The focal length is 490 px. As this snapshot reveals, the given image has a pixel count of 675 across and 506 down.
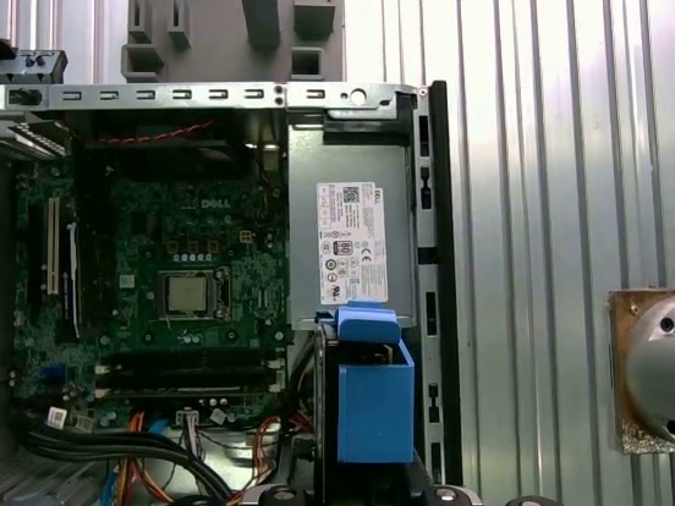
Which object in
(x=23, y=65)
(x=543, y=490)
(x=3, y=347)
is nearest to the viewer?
(x=23, y=65)

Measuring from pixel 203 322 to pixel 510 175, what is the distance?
32.9 cm

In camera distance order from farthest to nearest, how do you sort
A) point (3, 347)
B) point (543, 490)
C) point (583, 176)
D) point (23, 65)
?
point (583, 176) → point (543, 490) → point (3, 347) → point (23, 65)

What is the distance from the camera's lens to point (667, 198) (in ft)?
1.616

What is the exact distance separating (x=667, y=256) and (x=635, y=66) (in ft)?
0.649

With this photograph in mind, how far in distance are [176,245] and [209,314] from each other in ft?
0.228

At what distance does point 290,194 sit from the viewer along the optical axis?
12.15 inches

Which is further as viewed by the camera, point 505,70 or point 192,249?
point 505,70

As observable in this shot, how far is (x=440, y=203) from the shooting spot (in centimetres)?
30.2

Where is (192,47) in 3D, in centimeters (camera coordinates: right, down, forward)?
(-14.0, -19.8, 46.6)

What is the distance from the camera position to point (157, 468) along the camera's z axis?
1.419 ft

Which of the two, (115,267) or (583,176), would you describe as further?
(583,176)

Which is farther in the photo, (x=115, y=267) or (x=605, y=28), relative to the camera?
(x=605, y=28)

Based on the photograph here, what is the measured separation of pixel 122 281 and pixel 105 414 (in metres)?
0.118

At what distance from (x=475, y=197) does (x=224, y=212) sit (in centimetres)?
24.3

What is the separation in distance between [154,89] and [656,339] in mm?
464

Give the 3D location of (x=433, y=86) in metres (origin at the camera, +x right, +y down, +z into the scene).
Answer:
(0.060, -0.105, 0.307)

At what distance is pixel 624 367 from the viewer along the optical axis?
46.2 cm

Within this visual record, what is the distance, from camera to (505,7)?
0.502 metres

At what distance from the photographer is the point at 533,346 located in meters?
0.472

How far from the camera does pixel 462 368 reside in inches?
18.32

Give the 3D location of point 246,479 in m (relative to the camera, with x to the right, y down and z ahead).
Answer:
(-0.082, 0.203, 0.423)

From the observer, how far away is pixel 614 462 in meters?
0.465
